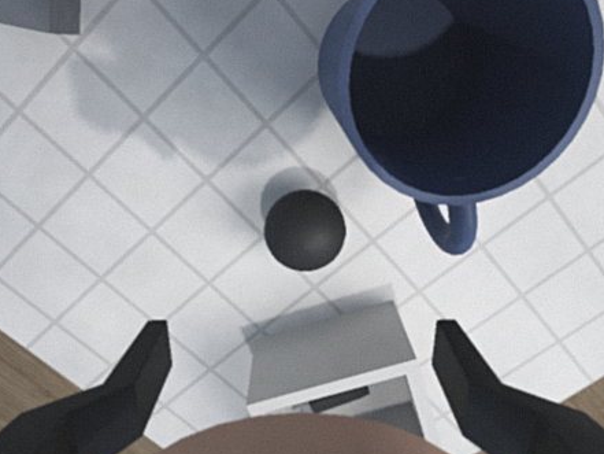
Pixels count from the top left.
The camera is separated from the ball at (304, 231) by 0.215 m.
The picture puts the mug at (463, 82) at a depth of 0.222 m.
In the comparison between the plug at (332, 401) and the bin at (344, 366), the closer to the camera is the bin.
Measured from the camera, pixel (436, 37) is 0.220 m away.
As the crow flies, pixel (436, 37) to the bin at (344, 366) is 0.170 m.
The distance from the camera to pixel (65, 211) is 0.252 m.
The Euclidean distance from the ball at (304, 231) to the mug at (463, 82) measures 0.106 m.
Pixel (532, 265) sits 0.271 m from the camera.
